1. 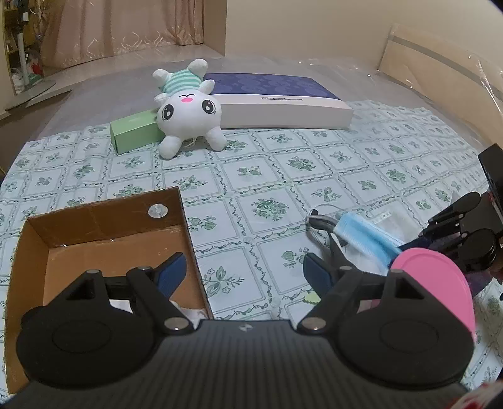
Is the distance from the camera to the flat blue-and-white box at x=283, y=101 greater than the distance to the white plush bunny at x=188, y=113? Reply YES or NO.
YES

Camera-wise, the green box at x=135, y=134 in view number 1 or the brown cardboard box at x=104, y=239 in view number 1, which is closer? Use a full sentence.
Depth-wise, of the green box at x=135, y=134 in view number 1 and the brown cardboard box at x=104, y=239 in view number 1, the nearer is the brown cardboard box.

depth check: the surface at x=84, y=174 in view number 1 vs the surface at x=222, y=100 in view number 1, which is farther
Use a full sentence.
Given the surface at x=84, y=174 in view number 1 and the surface at x=222, y=100 in view number 1, the farther one from the lens is the surface at x=222, y=100 in view number 1.

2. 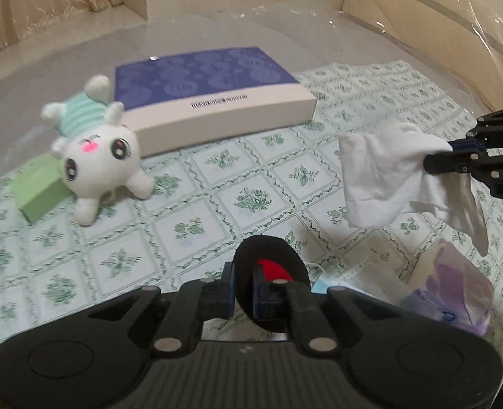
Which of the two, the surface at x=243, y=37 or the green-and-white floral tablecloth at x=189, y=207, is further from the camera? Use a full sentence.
Comparing the green-and-white floral tablecloth at x=189, y=207 and the surface at x=243, y=37, the more distant object is the surface at x=243, y=37.

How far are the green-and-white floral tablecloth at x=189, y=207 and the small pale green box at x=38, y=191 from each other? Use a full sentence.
Going straight from the green-and-white floral tablecloth at x=189, y=207 to the small pale green box at x=38, y=191 covers 9.5 inches.

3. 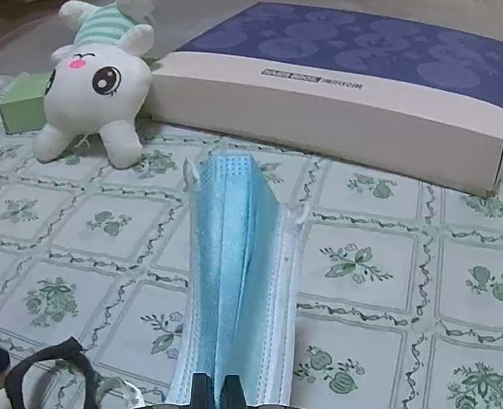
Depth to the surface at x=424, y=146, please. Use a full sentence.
The distance between the lens and the surface at x=424, y=146 is 15.0 inches.

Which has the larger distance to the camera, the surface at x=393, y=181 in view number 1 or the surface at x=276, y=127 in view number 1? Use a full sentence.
Of the surface at x=393, y=181 in view number 1 and the surface at x=276, y=127 in view number 1, the more distant from the viewpoint is the surface at x=276, y=127 in view number 1.

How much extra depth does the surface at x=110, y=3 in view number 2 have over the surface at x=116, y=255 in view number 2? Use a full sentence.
Along the optical axis, the surface at x=110, y=3 in view number 2 is offset behind the surface at x=116, y=255 in view number 2 by 32.4 inches.

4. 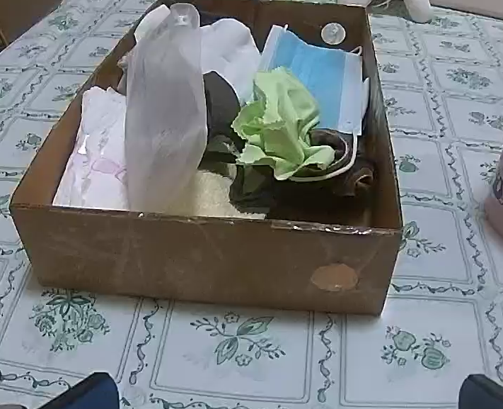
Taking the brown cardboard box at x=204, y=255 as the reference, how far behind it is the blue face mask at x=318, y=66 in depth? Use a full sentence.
Along the optical axis, the blue face mask at x=318, y=66 is offset behind the brown cardboard box at x=204, y=255 by 7.3 inches.

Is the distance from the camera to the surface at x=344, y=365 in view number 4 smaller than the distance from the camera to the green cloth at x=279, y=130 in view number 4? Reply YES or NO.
YES

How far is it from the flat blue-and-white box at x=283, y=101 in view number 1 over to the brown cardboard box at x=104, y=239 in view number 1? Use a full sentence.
The actual distance between the flat blue-and-white box at x=283, y=101 in view number 1 and the brown cardboard box at x=104, y=239 in view number 1 is close to 17.5 inches.

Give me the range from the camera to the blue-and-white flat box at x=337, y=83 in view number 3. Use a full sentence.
The blue-and-white flat box at x=337, y=83 in view number 3 lies at roughly 16.6 inches from the camera.

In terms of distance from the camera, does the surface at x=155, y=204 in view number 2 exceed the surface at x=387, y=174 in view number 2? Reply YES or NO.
YES

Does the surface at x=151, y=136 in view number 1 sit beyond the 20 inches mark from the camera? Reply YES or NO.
NO

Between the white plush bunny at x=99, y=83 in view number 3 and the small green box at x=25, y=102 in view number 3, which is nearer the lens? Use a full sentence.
Between the small green box at x=25, y=102 in view number 3 and the white plush bunny at x=99, y=83 in view number 3, the one that comes first in depth is the white plush bunny.

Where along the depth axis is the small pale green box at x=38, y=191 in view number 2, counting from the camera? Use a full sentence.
Measured from the camera, the small pale green box at x=38, y=191 in view number 2 is 11.8 inches away.

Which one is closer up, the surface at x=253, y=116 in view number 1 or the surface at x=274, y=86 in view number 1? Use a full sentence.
Between the surface at x=253, y=116 in view number 1 and the surface at x=274, y=86 in view number 1, the lens is nearest to the surface at x=253, y=116 in view number 1.

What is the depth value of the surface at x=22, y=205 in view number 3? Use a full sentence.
The range from the camera to the surface at x=22, y=205 in view number 3 is 16.8 inches.

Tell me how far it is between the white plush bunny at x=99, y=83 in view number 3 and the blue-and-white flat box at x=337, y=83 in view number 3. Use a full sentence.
A straight line from the white plush bunny at x=99, y=83 in view number 3 to the blue-and-white flat box at x=337, y=83 in view number 3 would be 8.7 inches long.

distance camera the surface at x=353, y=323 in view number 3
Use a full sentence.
In camera coordinates, the surface at x=353, y=323 in view number 3 has a depth of 11.6 inches.

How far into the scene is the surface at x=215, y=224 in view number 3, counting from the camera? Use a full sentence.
Measured from the camera, the surface at x=215, y=224 in view number 3 is 6.6 inches away.

